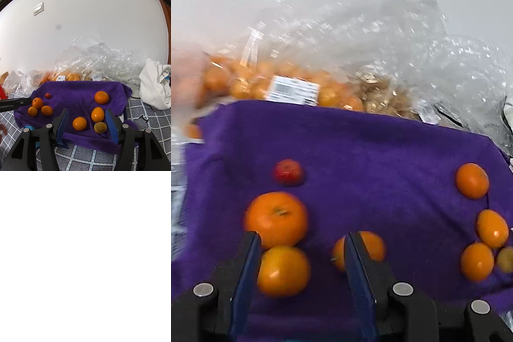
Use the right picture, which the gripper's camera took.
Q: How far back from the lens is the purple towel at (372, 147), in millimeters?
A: 281 mm
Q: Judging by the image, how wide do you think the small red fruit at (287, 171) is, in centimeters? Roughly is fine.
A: 3 cm
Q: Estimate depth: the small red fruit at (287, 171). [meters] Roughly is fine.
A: 0.23 m
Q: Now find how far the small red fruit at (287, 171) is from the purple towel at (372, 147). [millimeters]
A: 107 mm
